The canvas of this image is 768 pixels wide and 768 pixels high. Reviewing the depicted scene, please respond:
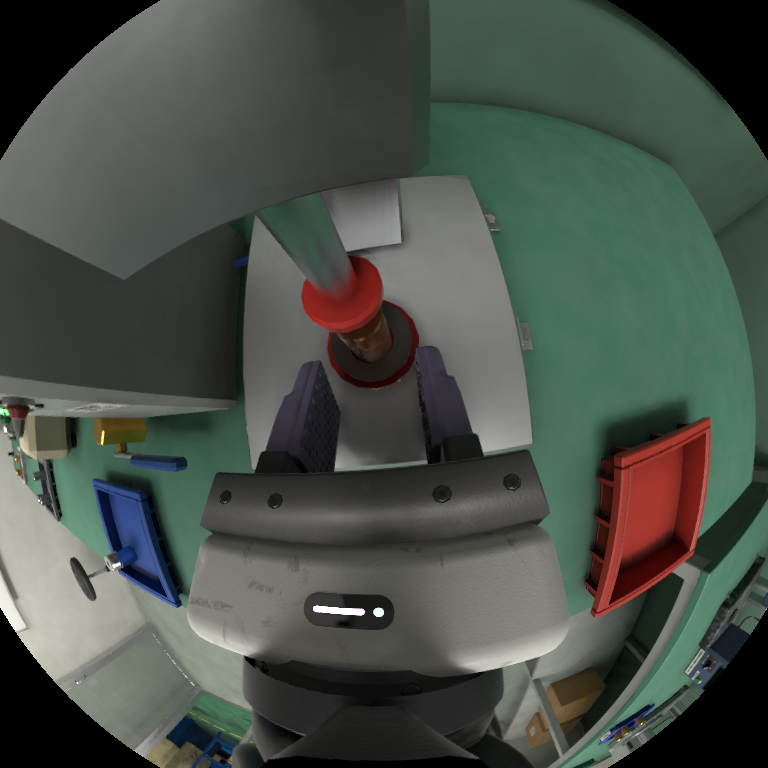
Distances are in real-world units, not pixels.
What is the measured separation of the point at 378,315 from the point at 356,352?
3.3 cm

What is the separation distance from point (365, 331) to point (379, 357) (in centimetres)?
4.4

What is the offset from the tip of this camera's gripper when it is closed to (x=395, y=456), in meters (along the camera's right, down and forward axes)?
(0.012, 0.045, 0.031)

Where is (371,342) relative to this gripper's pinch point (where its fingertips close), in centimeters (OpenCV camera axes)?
(-0.1, -1.9, -0.6)

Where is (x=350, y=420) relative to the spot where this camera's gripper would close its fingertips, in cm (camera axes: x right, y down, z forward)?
(-1.6, 2.3, 3.6)

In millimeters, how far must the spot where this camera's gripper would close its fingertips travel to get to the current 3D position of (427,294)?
78

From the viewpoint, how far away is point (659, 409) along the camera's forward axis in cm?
16.4

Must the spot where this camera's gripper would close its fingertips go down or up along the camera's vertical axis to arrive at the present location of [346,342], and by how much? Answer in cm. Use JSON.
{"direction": "up", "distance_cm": 1.9}

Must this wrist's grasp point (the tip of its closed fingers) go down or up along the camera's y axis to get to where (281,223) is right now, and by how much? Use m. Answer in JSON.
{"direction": "up", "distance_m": 0.031}

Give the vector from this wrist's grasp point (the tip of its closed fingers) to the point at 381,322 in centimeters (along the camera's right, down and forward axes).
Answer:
(0.4, -2.7, -1.4)

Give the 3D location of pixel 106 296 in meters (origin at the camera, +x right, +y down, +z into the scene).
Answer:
(-0.139, -0.044, 0.077)

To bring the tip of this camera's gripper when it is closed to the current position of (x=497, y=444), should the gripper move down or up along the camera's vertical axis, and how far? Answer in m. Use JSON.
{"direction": "down", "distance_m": 0.038}

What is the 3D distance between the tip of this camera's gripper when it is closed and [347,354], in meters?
0.04

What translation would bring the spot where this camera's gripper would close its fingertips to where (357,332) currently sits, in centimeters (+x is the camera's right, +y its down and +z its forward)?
(-0.7, -2.3, -1.4)

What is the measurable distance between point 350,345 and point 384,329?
1.8 centimetres

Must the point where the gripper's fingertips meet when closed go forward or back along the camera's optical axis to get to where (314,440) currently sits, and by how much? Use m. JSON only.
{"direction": "back", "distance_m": 0.032}

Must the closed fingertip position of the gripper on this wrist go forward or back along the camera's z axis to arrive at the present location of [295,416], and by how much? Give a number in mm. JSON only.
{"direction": "back", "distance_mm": 37}

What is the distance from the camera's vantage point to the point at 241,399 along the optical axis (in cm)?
20.5

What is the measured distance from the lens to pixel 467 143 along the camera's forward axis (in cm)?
21.1

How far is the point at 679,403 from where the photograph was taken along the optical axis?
16.0 cm
